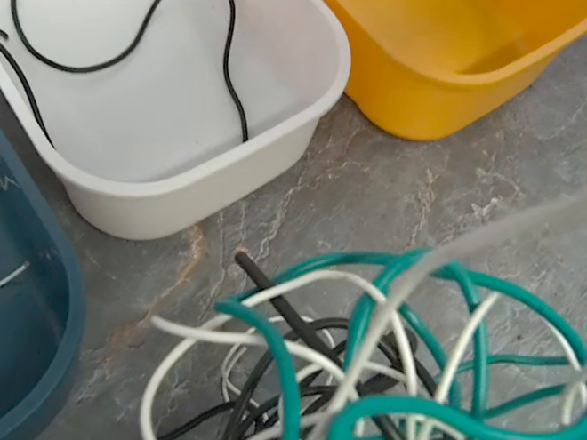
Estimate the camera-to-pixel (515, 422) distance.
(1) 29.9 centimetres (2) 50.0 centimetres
1
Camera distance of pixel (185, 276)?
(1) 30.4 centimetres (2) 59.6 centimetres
1
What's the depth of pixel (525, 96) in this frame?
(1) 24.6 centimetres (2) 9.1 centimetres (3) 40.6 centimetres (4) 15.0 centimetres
3
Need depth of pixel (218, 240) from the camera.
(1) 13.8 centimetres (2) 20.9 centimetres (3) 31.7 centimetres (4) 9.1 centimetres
3
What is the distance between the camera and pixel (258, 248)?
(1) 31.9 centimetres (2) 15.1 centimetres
1
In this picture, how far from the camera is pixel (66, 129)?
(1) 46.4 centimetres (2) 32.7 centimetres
2
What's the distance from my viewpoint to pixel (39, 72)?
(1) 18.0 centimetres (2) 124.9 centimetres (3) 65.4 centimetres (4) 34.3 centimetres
4
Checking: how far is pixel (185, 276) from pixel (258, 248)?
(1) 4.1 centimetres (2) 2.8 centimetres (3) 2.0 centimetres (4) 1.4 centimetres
1
